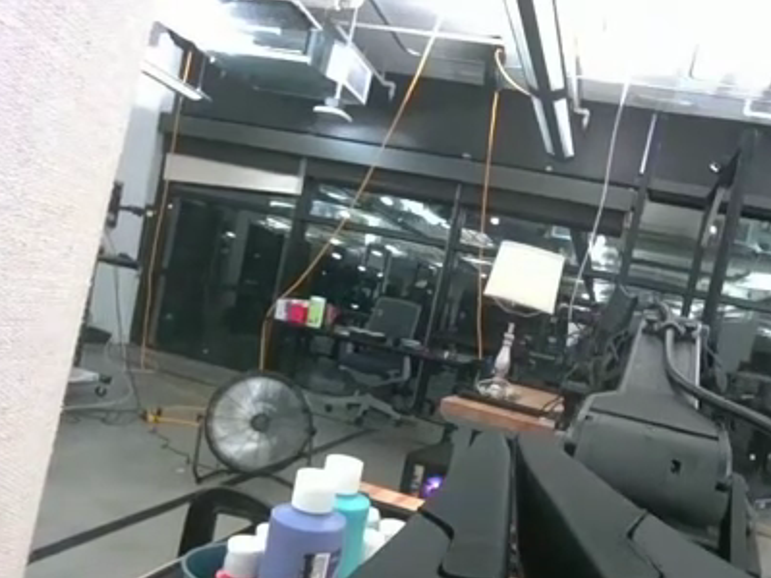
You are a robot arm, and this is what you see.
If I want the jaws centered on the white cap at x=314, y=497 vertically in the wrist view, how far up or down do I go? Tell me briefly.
Go 17.4 cm down.
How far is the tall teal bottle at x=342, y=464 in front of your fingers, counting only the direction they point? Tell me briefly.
30.8 cm in the pointing direction.
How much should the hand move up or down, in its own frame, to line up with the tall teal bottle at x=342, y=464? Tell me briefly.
Move 17.9 cm down.
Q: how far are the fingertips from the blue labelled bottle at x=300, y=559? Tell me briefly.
Distance is 32.7 cm.
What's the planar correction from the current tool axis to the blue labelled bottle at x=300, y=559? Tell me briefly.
It's 11.6 cm left and 20.2 cm down.
